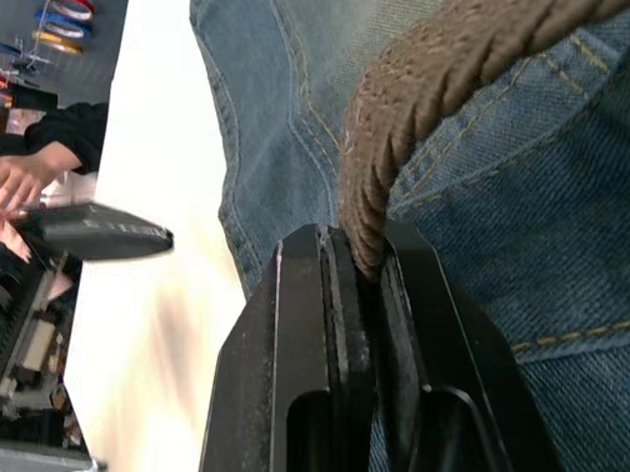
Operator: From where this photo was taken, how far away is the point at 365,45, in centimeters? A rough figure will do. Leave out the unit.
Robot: 17
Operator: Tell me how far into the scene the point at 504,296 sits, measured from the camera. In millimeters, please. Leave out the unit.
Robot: 99
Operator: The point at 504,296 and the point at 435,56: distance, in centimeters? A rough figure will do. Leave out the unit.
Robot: 6
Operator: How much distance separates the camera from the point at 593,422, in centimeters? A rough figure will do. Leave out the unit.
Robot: 8
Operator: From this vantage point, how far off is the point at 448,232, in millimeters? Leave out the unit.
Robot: 112
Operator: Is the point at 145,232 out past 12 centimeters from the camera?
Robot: Yes.
